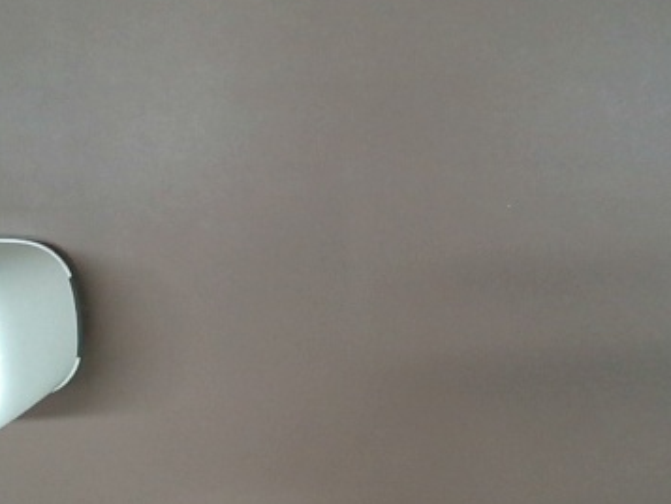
Operator: How far into the scene is the surface at (497, 273), counting from the camera?
Robot: That's 63.1 cm.
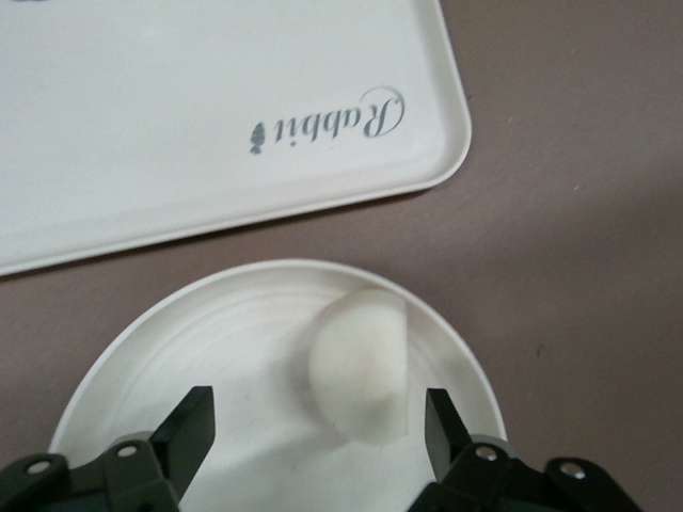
Operator: How far into the scene is the bun at (363, 364), counting from the camera?
Robot: That's 17.8 cm.
